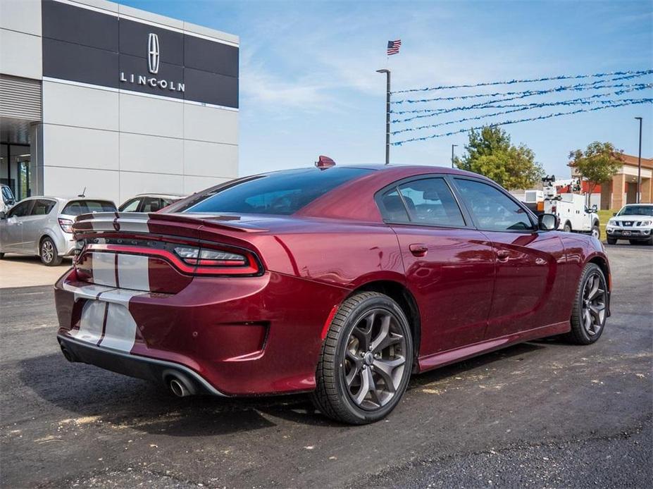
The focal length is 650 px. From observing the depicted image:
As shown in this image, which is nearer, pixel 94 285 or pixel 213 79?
pixel 94 285

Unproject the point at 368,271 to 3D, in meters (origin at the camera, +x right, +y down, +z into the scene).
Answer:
(0.22, 0.14, 3.46)

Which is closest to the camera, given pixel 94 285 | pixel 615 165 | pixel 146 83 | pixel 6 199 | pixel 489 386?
pixel 94 285

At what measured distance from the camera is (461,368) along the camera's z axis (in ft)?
15.5

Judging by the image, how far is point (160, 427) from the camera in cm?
347

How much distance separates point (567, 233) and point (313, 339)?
296 cm

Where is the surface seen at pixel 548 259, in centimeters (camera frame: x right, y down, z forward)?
(166, 11, 490)

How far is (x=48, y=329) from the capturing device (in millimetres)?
6195

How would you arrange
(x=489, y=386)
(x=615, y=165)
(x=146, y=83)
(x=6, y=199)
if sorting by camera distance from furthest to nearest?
1. (x=615, y=165)
2. (x=146, y=83)
3. (x=6, y=199)
4. (x=489, y=386)

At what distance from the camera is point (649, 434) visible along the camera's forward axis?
3422mm

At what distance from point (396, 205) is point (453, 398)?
48.5 inches

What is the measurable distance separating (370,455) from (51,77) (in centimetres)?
1922

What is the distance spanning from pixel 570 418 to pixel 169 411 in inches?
88.8

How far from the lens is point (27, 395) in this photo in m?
4.04

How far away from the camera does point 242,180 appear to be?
4.59 metres

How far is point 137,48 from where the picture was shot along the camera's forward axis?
2147cm

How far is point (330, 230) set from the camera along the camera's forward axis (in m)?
3.43

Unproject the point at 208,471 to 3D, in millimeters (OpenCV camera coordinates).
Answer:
(-525, 1004, 2902)

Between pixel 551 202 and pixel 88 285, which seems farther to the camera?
pixel 551 202

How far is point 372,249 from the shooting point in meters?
3.53

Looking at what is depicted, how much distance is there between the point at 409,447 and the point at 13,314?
5468 millimetres

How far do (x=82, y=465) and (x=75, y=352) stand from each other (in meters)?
0.73
